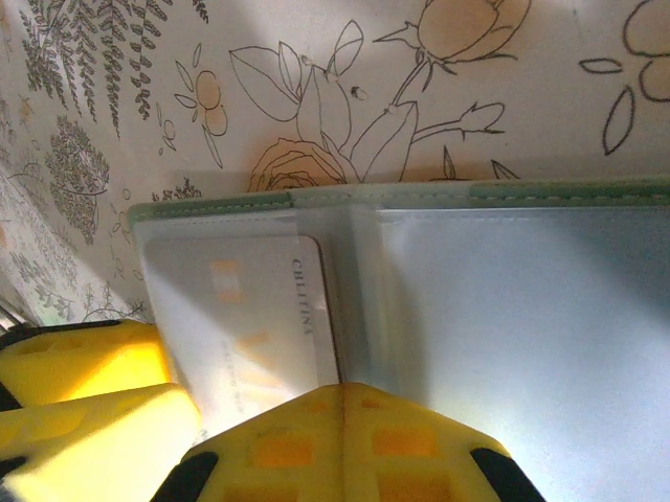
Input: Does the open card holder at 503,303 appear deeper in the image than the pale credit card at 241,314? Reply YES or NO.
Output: NO
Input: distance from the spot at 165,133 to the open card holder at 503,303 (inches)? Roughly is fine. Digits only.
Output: 4
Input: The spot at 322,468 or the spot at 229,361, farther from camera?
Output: spot at 229,361
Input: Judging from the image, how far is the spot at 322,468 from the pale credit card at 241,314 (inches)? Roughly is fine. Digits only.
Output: 2
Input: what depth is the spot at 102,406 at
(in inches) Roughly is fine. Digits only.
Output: 4
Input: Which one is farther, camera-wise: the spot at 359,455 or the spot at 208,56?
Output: spot at 208,56
